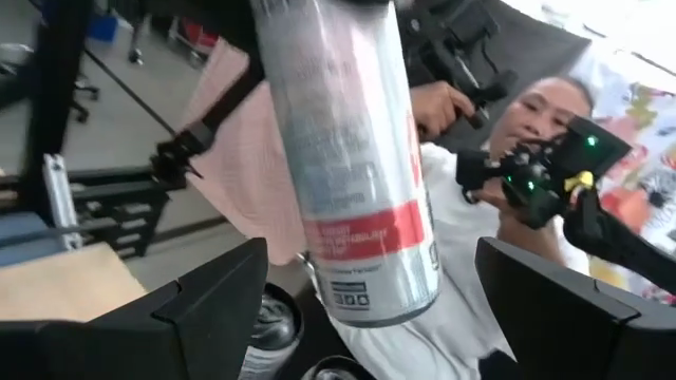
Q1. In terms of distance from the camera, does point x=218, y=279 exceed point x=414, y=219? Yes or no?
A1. no

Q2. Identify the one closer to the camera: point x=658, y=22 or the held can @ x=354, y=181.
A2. the held can @ x=354, y=181

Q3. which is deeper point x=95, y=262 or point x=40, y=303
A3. point x=95, y=262

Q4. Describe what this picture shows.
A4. A wrist or gripper camera looks past two black jaws at a cylindrical can with a red band, while a person in a white top handles black equipment behind it.

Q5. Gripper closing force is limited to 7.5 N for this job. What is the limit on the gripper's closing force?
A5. 7.5 N

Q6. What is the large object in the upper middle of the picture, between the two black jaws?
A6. A metal can

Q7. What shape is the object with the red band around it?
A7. It is a cylinder.

